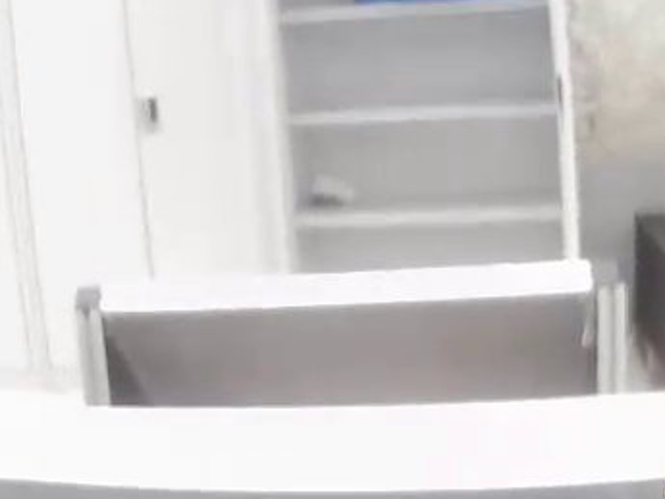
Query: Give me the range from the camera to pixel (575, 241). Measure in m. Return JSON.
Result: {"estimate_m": 3.410}
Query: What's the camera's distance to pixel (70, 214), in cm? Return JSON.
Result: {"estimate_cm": 372.8}
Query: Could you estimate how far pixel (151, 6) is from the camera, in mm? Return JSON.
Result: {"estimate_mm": 3527}
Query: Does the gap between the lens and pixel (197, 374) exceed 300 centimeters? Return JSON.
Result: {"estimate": false}
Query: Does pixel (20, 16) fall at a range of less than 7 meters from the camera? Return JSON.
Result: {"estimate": true}
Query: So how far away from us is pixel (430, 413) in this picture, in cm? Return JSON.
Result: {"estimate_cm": 115.4}
